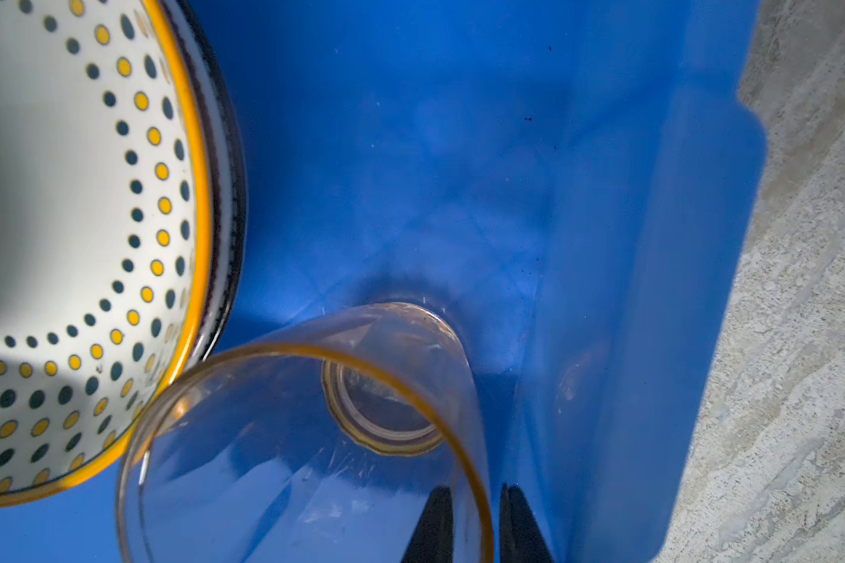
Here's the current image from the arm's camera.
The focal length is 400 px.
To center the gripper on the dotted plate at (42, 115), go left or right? left
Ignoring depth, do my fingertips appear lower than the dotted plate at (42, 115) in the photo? yes
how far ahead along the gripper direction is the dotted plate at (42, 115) 0.085 m
